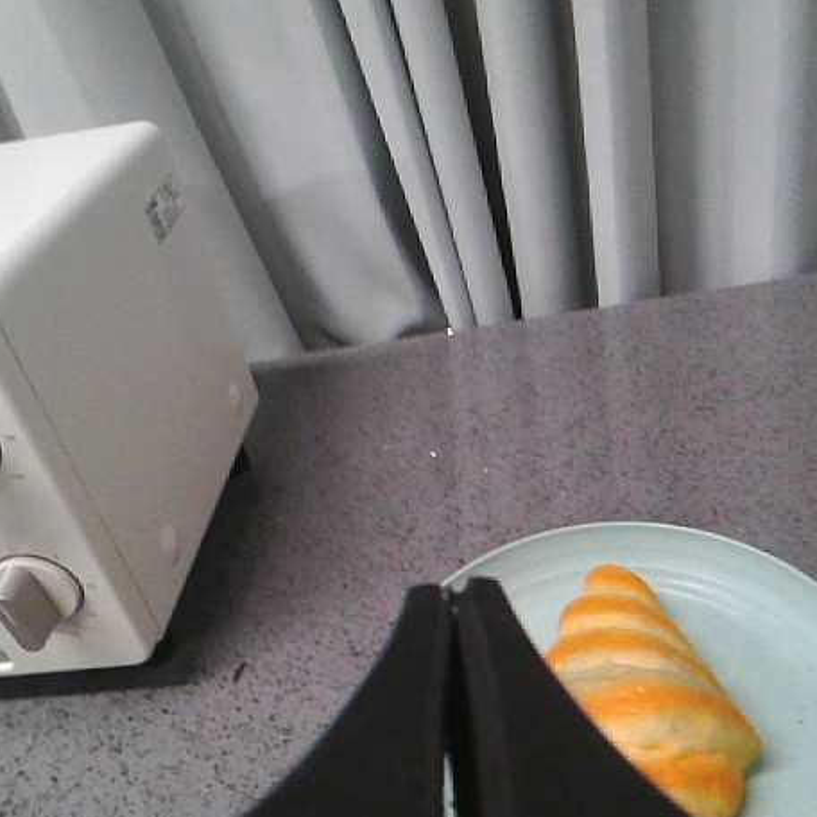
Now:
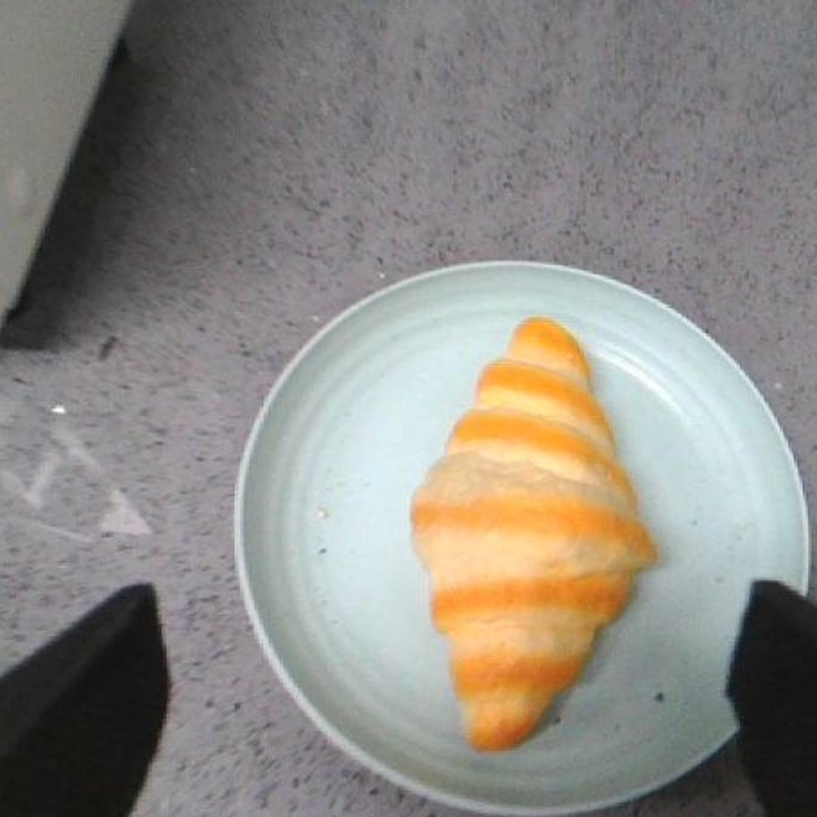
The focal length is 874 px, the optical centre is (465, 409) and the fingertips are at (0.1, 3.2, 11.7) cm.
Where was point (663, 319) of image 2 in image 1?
[714, 546]
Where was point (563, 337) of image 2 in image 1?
[627, 575]
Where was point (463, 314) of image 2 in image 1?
[537, 579]
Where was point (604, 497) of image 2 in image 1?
[686, 680]
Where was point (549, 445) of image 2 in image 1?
[624, 645]
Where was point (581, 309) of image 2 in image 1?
[641, 557]
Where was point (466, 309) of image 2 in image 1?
[541, 578]
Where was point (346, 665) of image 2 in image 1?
out of view
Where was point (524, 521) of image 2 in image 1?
[613, 709]
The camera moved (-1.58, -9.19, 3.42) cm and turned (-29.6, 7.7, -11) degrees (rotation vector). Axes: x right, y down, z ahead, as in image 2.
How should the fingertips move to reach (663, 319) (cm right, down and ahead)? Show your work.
Same point in image 1: (714, 546)
Lens distortion: small
Corrected for the turn = (714, 546) rotated by (29.6, -7.7, 11) degrees = (611, 120)
Shift in y = 120 − 319 = -199 px
Pixels from centre = 120 − 409 = -289 px
Depth = (focal length × move down − pixels from centre × move ahead) ÷ shift = (874 × (-9.19) − (-289) × 3.42) ÷ (-199) = (-8032.06 − (-988.38)) ÷ (-199) = -7043.68 ÷ (-199) = 35.4 cm
Right of the camera = (x − centre x) × depth ÷ focal length = (663 − 465) × 35.4 ÷ 874 = 8.0 cm
Down from the camera = (y − centre y) × depth ÷ focal length = (319 − 409) × 35.4 ÷ 874 = -3.6 cm
Offset = (right, down, depth) − fingertips = (8.0, -3.6, 35.4) − (0.1, 3.2, 11.7) = (7.9, -6.8, 23.7) cm
Would the fingertips close on that exact spot? no
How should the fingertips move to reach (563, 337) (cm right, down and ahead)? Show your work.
Same point in image 1: (627, 575)
Lens distortion: small
Corrected for the turn = (627, 575) rotated by (29.6, -7.7, 11) degrees = (519, 131)
Shift in y = 131 − 337 = -206 px
Pixels from centre = 131 − 409 = -278 px
Depth = (focal length × move down − pixels from centre × move ahead) ÷ shift = (874 × (-9.19) − (-278) × 3.42) ÷ (-206) = (-8032.06 − (-950.76)) ÷ (-206) = -7081.3 ÷ (-206) = 34.4 cm
Right of the camera = (x − centre x) × depth ÷ focal length = (563 − 465) × 34.4 ÷ 874 = 3.9 cm
Down from the camera = (y − centre y) × depth ÷ focal length = (337 − 409) × 34.4 ÷ 874 = -2.8 cm
Offset = (right, down, depth) − fingertips = (3.9, -2.8, 34.4) − (0.1, 3.2, 11.7) = (3.8, -6.0, 22.7) cm
Would the fingertips close on that exact spot? no
